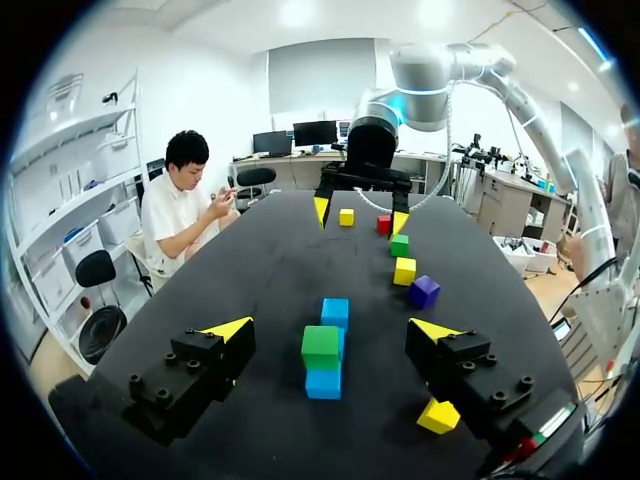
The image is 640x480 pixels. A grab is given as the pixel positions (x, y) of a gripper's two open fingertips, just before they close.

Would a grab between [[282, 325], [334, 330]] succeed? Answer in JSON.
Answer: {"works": false, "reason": "slips"}

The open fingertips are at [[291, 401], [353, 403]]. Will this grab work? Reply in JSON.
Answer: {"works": false, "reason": "misses"}

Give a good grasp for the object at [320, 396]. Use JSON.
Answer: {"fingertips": [[294, 365], [350, 365]]}

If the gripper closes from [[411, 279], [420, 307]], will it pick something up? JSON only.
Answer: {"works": false, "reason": "blocked"}

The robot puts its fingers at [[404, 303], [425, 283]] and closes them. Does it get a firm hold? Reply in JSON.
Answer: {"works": true}

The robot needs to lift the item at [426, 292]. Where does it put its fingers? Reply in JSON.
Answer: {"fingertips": [[398, 294], [442, 307]]}

